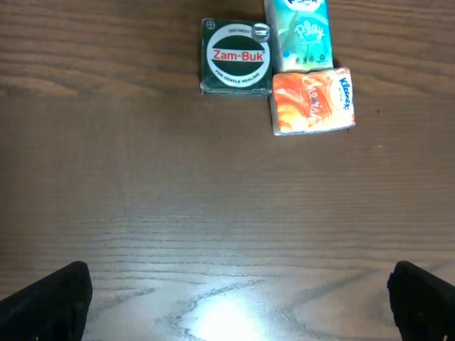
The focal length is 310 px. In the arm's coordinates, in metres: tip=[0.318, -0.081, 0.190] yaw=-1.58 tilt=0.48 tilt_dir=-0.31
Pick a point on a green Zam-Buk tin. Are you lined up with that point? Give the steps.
Green Zam-Buk tin: pixel (237, 62)
Spot straight below the gripper: (204, 206)
Offset right in the picture ≈ 0.025 m
Offset up in the picture ≈ 0.128 m
Picture right, in the arm's axes = (cos(yaw), sin(yaw)) = (cos(-1.58), sin(-1.58)) = (-0.009, -1.000)
Picture up, in the arm's axes = (-sin(yaw), cos(yaw)) = (1.000, -0.009)
Move = offset right · picture right + offset up · picture up = 0.025 · (-0.009, -1.000) + 0.128 · (1.000, -0.009) = (0.128, -0.026) m
Target = tip + move = (0.318, -0.081) + (0.128, -0.026) = (0.446, -0.107) m
Length of the move = √(0.128² + (-0.026)²) = 0.131 m
Lined up (within 0.02 m)? 0.131 ≥ 0.02, so no
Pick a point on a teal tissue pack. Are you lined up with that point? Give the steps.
Teal tissue pack: pixel (298, 17)
Spot straight below the gripper: (204, 206)
Offset right in the picture ≈ 0.076 m
Offset up in the picture ≈ 0.169 m
Picture right, in the arm's axes = (cos(yaw), sin(yaw)) = (cos(-1.58), sin(-1.58)) = (-0.009, -1.000)
Picture up, in the arm's axes = (-sin(yaw), cos(yaw)) = (1.000, -0.009)
Move = offset right · picture right + offset up · picture up = 0.076 · (-0.009, -1.000) + 0.169 · (1.000, -0.009) = (0.168, -0.078) m
Target = tip + move = (0.318, -0.081) + (0.168, -0.078) = (0.486, -0.159) m
Length of the move = √(0.168² + (-0.078)²) = 0.185 m
Lined up (within 0.02 m)? 0.185 ≥ 0.02, so no
